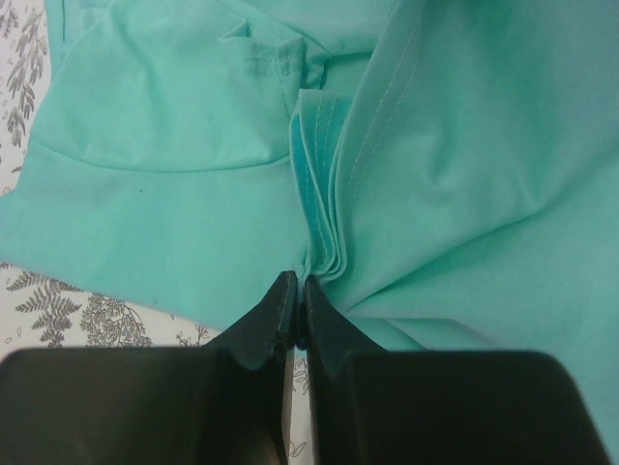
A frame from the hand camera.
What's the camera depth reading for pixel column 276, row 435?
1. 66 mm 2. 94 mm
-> 1. 66 mm
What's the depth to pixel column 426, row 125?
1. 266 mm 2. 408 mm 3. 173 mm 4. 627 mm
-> 3. 173 mm
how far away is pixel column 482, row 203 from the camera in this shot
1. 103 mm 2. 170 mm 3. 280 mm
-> 2. 170 mm
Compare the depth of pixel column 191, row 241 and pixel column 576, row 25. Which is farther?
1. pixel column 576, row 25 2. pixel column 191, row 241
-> 2. pixel column 191, row 241
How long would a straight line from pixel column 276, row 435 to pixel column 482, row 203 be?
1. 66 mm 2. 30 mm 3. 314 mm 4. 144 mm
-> 4. 144 mm
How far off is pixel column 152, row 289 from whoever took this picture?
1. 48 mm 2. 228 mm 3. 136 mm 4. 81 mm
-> 2. 228 mm
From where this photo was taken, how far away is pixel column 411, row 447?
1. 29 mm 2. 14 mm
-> 1. 29 mm
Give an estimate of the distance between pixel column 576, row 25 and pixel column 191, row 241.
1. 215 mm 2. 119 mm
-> 1. 215 mm
